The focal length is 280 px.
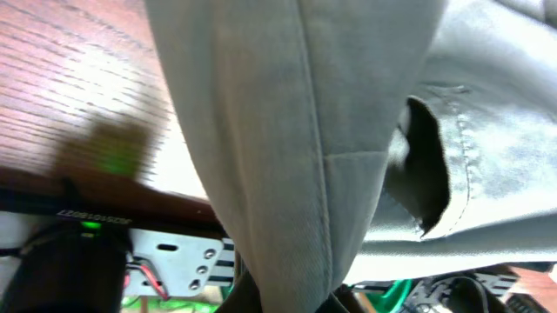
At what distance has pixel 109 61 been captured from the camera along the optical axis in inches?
7.01

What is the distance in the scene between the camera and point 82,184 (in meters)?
0.21

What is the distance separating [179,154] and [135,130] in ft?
0.12

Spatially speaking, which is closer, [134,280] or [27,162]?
[134,280]

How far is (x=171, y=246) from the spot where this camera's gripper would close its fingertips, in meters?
0.16

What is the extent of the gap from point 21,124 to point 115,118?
0.05 m

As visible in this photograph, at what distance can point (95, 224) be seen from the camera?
0.637 feet

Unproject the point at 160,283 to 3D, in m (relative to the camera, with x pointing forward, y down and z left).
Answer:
(0.079, 0.035, 0.034)

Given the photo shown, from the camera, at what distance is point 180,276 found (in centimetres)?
9.5

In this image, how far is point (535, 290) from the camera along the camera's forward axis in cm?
59.7

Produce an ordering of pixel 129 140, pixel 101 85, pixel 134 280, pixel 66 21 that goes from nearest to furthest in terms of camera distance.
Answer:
1. pixel 134 280
2. pixel 66 21
3. pixel 101 85
4. pixel 129 140

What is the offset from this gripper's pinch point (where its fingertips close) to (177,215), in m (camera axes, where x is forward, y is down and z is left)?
(0.152, 0.017, 0.089)

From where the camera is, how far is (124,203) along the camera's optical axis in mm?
227

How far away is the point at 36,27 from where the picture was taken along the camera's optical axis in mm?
159

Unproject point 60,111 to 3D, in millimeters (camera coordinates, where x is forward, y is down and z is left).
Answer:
(182, -30, 144)

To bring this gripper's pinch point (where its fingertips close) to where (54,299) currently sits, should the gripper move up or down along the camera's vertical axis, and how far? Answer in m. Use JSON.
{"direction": "down", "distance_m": 0.052}

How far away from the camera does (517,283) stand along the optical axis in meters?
0.55

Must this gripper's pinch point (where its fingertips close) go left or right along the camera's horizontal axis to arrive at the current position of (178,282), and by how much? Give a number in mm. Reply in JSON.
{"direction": "left", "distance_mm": 33}

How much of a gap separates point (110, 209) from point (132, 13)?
14.5 cm

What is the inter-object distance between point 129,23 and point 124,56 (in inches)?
0.80

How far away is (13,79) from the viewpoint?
16.7 cm

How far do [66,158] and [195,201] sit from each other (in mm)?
98

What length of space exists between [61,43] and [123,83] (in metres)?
0.04

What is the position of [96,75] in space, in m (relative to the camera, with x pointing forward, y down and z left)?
(0.179, -0.052, 0.118)

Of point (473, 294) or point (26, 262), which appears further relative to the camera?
point (473, 294)

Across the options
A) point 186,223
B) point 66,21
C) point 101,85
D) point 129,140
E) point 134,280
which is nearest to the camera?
point 134,280
